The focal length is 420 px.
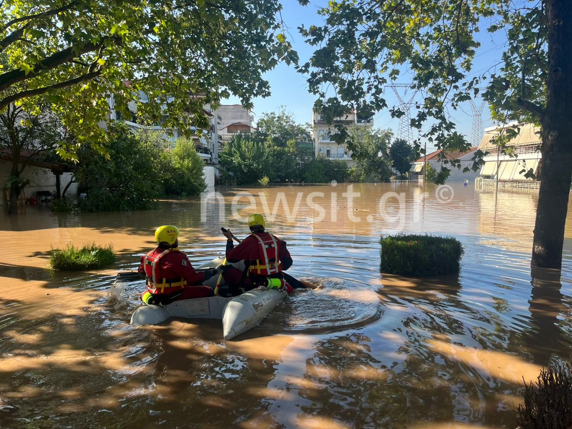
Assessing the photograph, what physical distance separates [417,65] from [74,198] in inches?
864

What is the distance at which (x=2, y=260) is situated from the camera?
9.40 m

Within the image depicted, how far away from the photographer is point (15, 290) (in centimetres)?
719

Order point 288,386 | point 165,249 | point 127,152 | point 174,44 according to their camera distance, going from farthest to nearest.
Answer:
point 127,152 > point 174,44 > point 165,249 > point 288,386

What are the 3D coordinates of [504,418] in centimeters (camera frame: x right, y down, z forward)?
(180, 168, 342)

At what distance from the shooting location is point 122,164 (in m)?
19.8

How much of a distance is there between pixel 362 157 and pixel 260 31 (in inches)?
130

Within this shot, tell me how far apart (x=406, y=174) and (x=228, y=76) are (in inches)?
2629

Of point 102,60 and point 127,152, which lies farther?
point 127,152

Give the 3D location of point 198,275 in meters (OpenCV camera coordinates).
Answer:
(-1.23, 0.85, 5.81)

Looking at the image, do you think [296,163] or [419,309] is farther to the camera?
[296,163]

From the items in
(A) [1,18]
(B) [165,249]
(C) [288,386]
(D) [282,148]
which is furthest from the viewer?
(D) [282,148]

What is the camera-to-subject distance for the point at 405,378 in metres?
4.12

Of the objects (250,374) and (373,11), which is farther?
(373,11)

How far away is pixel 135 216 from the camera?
59.8ft

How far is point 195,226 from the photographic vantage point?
50.8 ft

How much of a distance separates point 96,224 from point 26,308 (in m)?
9.82

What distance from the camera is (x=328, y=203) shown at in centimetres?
2683

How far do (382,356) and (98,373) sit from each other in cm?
303

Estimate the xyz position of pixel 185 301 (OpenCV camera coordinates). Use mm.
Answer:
(-1409, 1222, 5809)

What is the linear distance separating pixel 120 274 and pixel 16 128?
1204cm

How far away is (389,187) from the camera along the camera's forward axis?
47.3m

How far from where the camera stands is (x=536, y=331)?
532 centimetres
